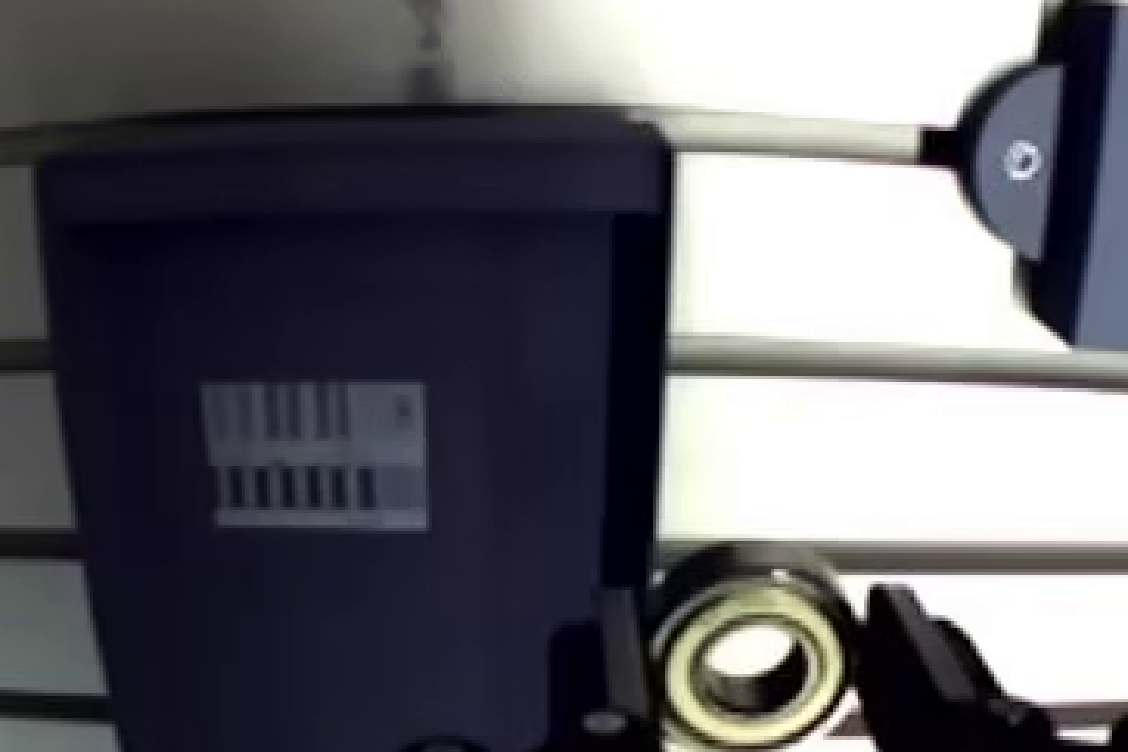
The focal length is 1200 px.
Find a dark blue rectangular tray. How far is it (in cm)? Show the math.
Position in the image: (327, 697)
Edges: (84, 548), (654, 477)
Apparent span = √((654 − 84)² + (548 − 477)²) = 574 px
Actual span ≈ 12.7 cm
Depth = focal length × actual span ÷ apparent span = 1200 × 12.7 ÷ 574 = 26.6 cm
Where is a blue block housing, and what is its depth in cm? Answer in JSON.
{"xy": [1114, 243], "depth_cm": 22.4}
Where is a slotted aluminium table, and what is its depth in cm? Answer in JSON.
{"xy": [1042, 480], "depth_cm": 27.5}
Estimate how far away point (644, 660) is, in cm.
15.3
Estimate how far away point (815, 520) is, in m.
0.280
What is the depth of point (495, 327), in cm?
25.2
